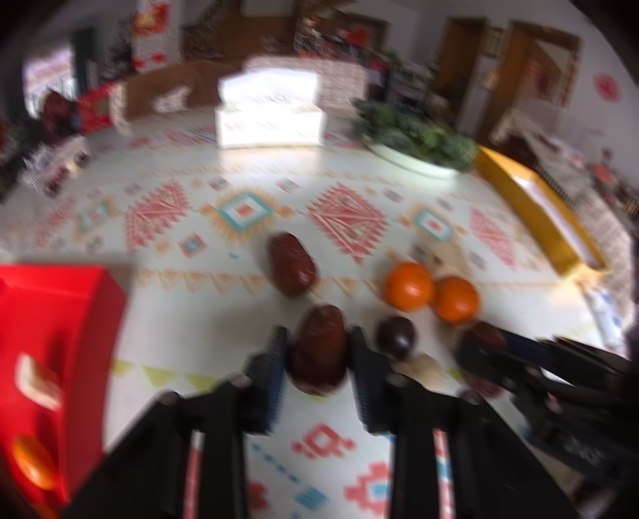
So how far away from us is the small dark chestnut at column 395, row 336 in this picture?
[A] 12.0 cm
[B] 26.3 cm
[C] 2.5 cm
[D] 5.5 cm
A
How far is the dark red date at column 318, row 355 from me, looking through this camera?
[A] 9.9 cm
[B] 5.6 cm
A
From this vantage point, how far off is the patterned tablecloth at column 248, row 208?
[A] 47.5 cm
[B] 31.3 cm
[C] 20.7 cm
C
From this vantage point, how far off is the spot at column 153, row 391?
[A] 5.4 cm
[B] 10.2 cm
B
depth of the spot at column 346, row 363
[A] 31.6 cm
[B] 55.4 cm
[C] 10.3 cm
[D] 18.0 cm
C
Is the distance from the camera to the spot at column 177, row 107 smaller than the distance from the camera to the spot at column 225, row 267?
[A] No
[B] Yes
A
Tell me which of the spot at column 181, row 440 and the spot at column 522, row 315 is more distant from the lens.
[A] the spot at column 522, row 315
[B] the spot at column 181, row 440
A
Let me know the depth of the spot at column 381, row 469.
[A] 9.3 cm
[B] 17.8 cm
A
